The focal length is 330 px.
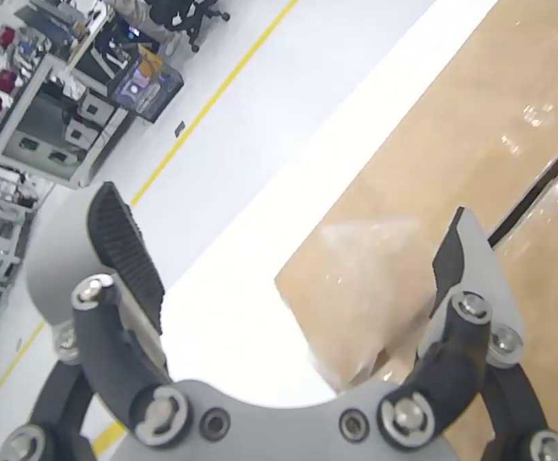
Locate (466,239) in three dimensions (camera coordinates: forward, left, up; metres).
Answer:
(0.104, -0.061, -0.003)

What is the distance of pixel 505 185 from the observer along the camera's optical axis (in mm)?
191

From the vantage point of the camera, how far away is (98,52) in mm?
2532

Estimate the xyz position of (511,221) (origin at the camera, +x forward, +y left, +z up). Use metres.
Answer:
(0.189, -0.139, 0.005)

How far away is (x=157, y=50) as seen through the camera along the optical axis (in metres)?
3.088

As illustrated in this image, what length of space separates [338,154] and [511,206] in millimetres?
344

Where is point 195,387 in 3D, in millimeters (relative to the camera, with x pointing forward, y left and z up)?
(67, 16, -30)

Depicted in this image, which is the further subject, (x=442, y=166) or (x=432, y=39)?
(x=432, y=39)

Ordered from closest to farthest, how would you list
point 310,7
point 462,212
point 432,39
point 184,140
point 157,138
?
1. point 462,212
2. point 432,39
3. point 310,7
4. point 184,140
5. point 157,138

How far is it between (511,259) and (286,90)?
1.683m

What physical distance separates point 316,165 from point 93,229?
0.473m

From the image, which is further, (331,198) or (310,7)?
(310,7)

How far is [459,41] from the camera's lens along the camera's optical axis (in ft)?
1.376

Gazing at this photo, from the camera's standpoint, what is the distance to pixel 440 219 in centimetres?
21.4

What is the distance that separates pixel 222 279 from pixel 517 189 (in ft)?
1.636

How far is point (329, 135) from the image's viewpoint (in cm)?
53.3

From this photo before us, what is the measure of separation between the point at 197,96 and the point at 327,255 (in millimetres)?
2411

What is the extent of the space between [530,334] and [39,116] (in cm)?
397.7

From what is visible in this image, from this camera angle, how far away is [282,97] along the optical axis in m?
1.682

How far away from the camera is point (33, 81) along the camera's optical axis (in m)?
2.610

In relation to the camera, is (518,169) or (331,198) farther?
(331,198)

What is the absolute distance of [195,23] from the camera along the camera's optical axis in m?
2.581

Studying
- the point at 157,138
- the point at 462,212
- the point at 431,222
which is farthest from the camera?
the point at 157,138
